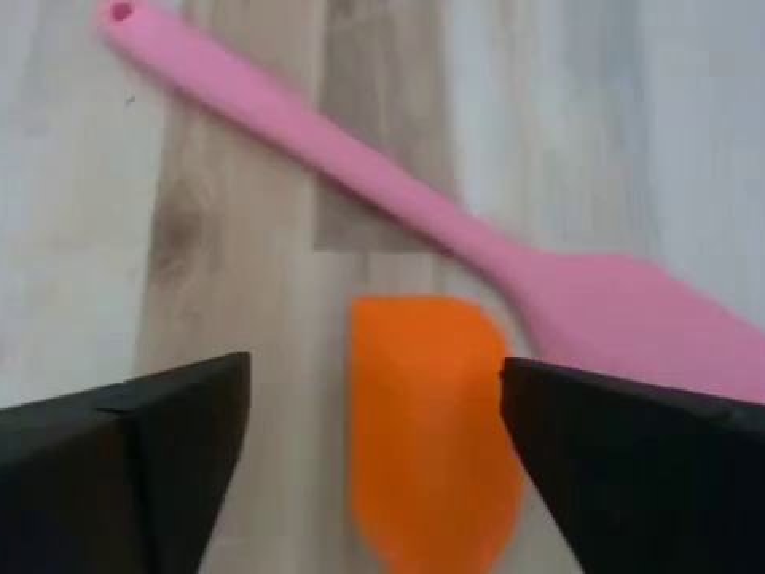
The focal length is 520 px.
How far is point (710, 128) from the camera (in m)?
0.134
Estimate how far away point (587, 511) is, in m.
0.080
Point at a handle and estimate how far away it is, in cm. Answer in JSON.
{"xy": [215, 77], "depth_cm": 14.5}
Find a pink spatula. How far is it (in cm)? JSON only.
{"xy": [619, 321], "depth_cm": 12.4}
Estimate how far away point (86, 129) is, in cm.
14.7
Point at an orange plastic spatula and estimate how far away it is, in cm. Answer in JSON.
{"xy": [434, 477], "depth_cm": 11.1}
